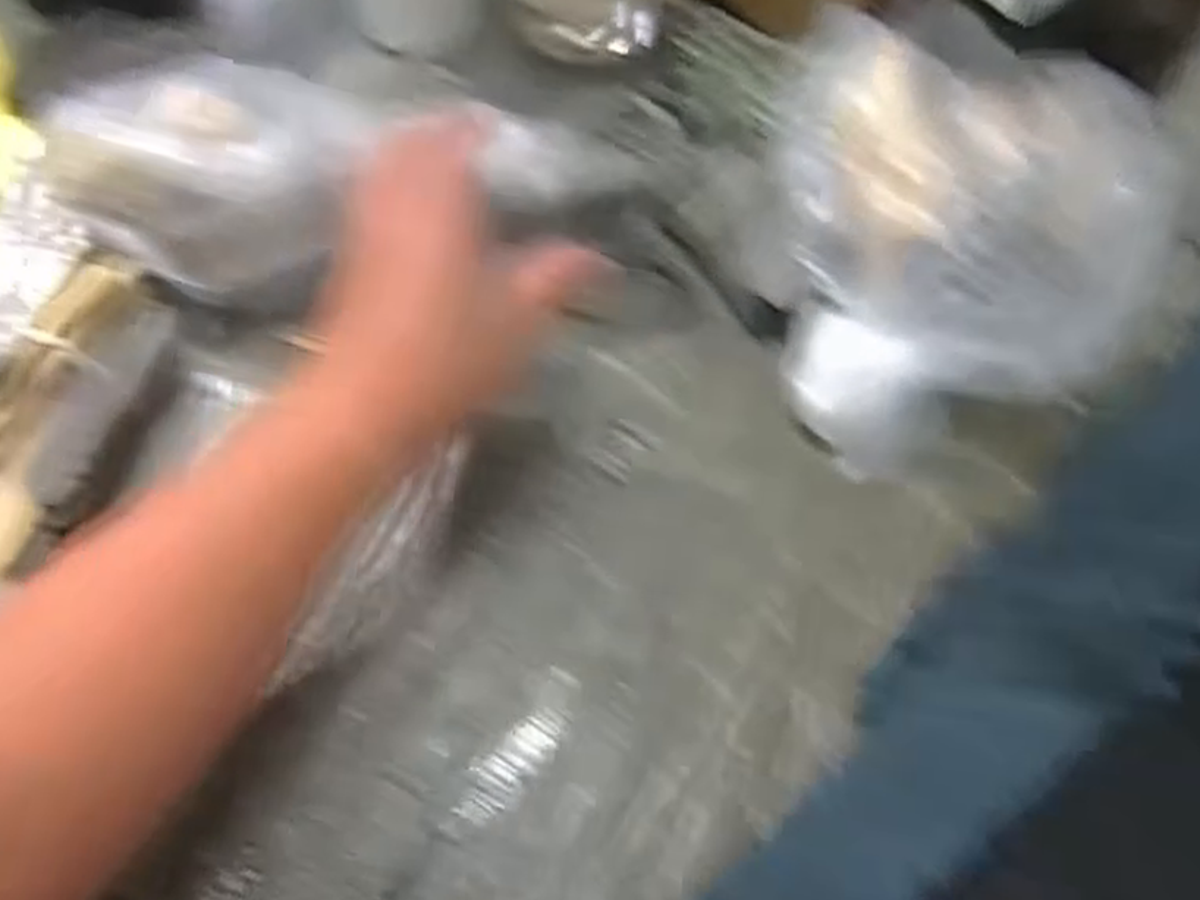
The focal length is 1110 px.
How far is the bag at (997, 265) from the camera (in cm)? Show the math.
Opposite edges: (877, 18), (877, 472)
Actual span ~ 20.0 cm
Apparent span = 472 - 18 = 454 px
Depth = focal length * actual span / apparent span = 1110 * 20.0 / 454 = 48.9 cm
